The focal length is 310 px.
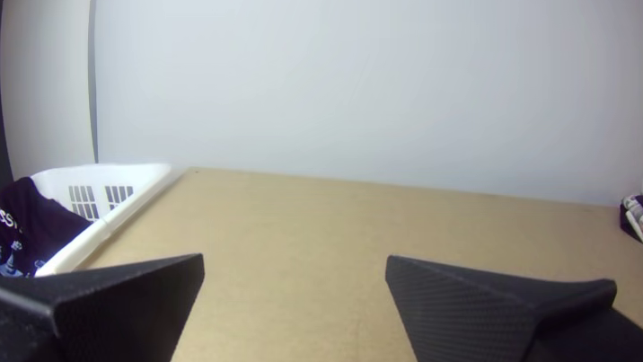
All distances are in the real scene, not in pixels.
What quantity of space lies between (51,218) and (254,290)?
1.617 feet

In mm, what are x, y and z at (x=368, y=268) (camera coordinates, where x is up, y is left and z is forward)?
(-89, -49, 308)

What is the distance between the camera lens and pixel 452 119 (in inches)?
24.19

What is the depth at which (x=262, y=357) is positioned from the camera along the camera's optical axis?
0.19 m

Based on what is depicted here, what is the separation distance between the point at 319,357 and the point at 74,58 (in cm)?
90.2

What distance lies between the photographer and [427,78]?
0.59 m

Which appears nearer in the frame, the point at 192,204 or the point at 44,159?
the point at 192,204

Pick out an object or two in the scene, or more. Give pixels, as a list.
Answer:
- dark printed shirt (13, 229)

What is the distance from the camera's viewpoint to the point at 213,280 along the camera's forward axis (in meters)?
0.26

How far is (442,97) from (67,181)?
816 millimetres

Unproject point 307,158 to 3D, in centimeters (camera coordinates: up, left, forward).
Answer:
(4.8, 3.0, 66.6)

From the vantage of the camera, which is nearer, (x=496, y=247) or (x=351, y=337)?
(x=351, y=337)

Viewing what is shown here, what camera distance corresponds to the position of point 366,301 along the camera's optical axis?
261mm

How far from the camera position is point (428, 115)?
2.018 feet

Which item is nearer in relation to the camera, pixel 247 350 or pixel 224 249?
pixel 247 350

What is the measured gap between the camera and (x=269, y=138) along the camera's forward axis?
0.66 meters

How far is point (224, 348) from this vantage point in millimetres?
194

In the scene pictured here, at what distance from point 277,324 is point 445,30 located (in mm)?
604
